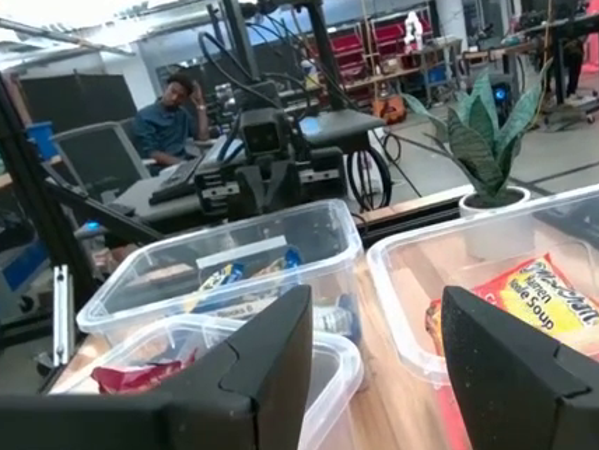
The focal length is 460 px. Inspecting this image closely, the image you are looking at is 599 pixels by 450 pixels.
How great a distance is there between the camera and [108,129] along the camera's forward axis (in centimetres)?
258.2

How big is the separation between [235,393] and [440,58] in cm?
567.7

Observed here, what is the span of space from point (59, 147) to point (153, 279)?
2.44 m

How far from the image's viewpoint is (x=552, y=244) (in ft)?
1.24

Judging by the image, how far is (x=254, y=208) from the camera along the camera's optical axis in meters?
0.56

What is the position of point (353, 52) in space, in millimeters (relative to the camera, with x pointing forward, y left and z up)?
(5088, -622, 1962)

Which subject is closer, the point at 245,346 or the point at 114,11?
the point at 245,346

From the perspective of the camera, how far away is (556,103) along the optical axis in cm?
443.0

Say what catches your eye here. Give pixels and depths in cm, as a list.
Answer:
- small potted plant (489, 128): 55.8 cm

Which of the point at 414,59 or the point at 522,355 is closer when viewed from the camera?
the point at 522,355

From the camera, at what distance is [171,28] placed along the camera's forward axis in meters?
4.90

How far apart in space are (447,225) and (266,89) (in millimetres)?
339

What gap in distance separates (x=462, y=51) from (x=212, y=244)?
17.212 ft

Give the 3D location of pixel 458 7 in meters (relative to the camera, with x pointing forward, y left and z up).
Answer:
(4.978, -1.814, 2.477)

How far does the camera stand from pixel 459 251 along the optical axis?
14.96 inches

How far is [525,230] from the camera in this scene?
0.38m

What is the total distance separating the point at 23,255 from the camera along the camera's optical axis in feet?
9.17

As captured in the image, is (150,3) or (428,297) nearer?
(428,297)
